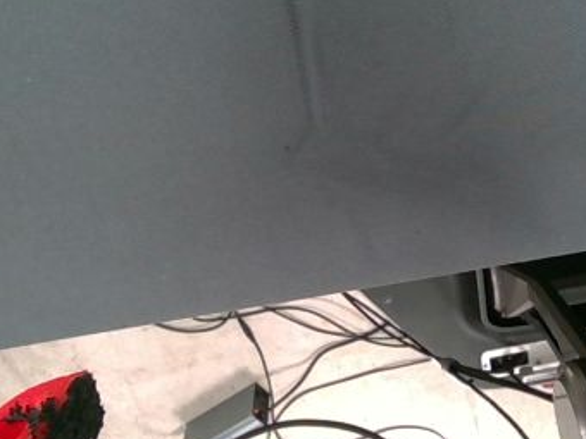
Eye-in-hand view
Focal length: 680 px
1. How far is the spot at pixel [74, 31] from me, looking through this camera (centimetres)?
22.0 cm.
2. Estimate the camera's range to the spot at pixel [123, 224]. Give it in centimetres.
25.5 cm.
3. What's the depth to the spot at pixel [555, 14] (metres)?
0.212 m.
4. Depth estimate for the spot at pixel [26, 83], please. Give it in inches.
9.0 in.
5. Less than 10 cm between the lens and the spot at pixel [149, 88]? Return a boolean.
False
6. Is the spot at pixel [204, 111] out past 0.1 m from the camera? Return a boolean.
True
